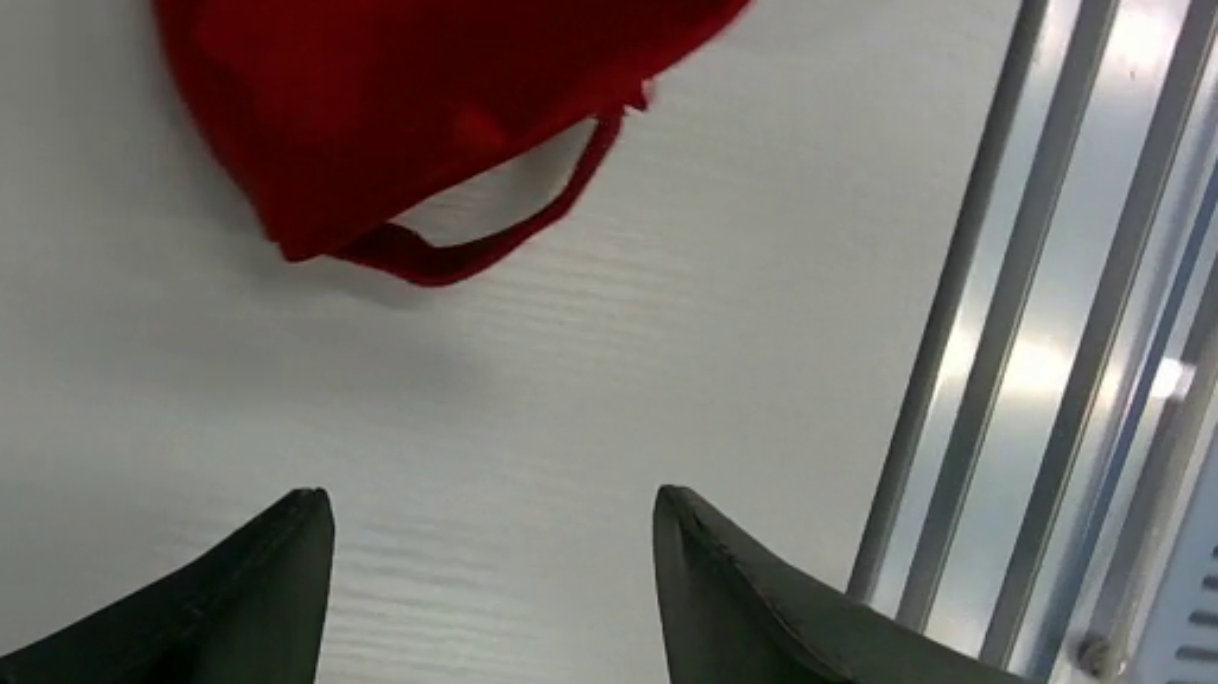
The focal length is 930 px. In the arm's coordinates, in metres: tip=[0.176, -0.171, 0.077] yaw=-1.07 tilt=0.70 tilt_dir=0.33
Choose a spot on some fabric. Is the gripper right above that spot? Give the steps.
Fabric: at (395, 3)
Spot straight below the gripper: (451, 424)
Error right in the picture ~ -0.011 m
Error up in the picture ~ 0.089 m
Picture right, in the arm's axes = (cos(yaw), sin(yaw)) = (cos(-1.07), sin(-1.07)) = (0.480, -0.877)
Picture up, in the arm's axes = (-sin(yaw), cos(yaw)) = (0.877, 0.480)
Move = error right * picture right + error up * picture up = -0.011 * (0.480, -0.877) + 0.089 * (0.877, 0.480) = (0.073, 0.052) m
New position = tip + move = (0.176, -0.171) + (0.073, 0.052) = (0.249, -0.119) m
Distance to move = sqrt(0.073**2 + 0.052**2) = 0.090 m
Lined up (within 0.02 m)? 0.090 >= 0.02, so no
